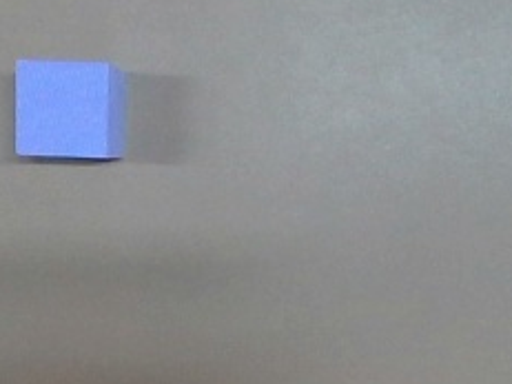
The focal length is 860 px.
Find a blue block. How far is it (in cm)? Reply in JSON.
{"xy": [72, 105], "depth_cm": 54.3}
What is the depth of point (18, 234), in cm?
61.9
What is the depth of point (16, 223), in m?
0.62
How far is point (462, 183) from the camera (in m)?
0.59
